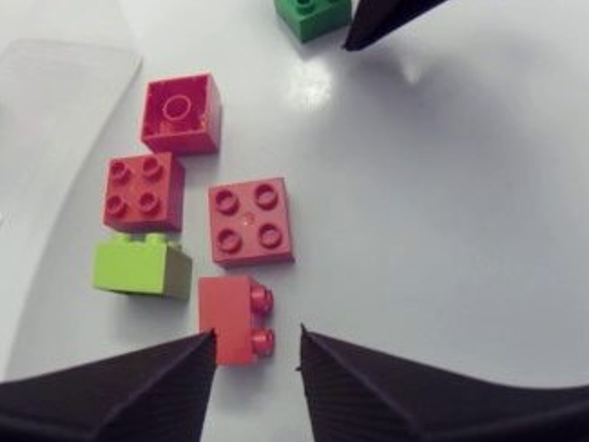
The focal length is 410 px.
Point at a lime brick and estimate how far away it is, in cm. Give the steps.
Pixel: (144, 267)
Edge pixels: (139, 294), (147, 234)
Span in pixels = √((147 - 139)² + (294 - 234)²) = 61 px
Real span ≈ 2.4 cm
Depth = focal length · real span / span in pixels = 410 · 2.4 / 61 = 16.1 cm
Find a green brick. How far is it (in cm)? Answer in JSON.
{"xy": [312, 4], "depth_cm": 18.2}
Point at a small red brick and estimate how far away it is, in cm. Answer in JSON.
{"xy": [236, 321], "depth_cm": 14.2}
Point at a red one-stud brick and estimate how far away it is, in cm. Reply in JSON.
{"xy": [178, 113], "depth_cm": 18.6}
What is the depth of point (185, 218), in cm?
18.8
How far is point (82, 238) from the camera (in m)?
0.196
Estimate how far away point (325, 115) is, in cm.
18.8
